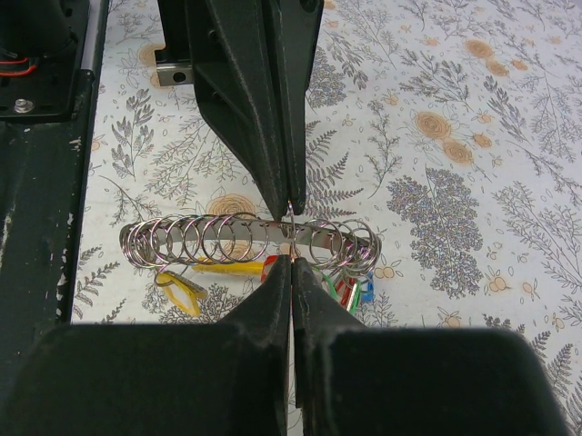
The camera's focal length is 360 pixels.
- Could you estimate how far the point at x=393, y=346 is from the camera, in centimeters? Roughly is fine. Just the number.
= 3
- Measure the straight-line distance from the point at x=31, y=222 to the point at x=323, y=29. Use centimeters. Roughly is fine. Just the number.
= 38
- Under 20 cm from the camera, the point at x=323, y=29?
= no
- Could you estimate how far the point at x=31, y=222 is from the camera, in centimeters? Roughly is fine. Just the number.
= 26
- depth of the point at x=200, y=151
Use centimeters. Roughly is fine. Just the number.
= 32
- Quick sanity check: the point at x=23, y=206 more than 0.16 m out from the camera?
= yes
